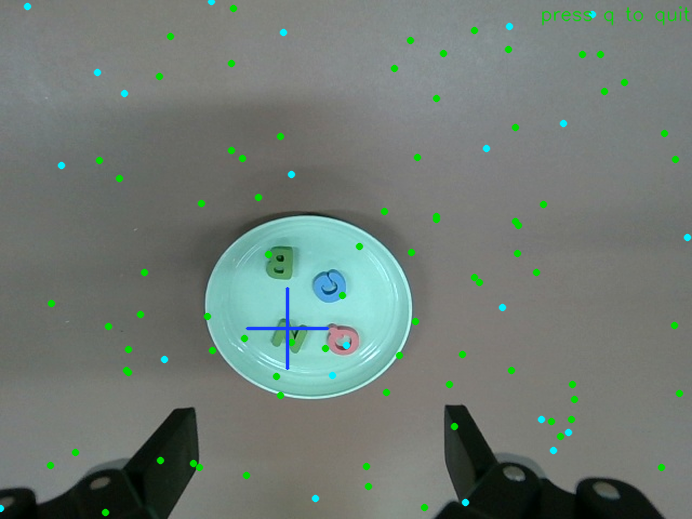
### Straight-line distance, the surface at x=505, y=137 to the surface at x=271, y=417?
38.5 cm.

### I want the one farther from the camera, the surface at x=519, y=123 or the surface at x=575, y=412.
The surface at x=575, y=412.

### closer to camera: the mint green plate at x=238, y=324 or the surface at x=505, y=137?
The surface at x=505, y=137.

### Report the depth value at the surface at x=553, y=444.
49.9 cm.

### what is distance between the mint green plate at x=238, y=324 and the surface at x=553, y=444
39.8 cm.

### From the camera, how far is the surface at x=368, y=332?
43.4 cm.

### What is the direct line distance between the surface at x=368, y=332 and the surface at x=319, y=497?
25.3 cm.

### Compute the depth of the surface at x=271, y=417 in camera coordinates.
48.1 cm.

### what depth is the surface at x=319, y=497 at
52.8 cm.

